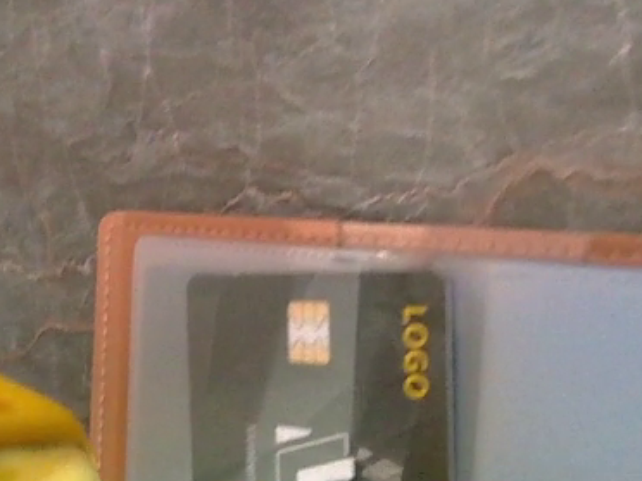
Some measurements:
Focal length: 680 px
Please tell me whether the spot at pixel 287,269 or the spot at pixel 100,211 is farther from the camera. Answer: the spot at pixel 100,211
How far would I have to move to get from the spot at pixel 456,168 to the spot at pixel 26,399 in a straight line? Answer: 3.2 inches
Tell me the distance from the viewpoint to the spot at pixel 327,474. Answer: 4.7 inches
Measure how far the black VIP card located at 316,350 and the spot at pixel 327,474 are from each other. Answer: 0.9 inches
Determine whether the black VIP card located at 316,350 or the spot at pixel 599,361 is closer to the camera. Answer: the spot at pixel 599,361
